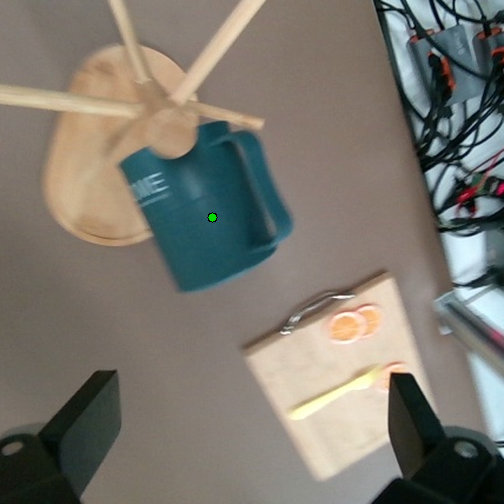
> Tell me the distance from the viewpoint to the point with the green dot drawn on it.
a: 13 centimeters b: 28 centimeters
b: 28 centimeters
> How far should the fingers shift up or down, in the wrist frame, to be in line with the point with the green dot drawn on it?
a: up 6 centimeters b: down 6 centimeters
a: up 6 centimeters
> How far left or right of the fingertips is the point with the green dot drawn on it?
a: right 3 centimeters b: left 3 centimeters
b: left 3 centimeters
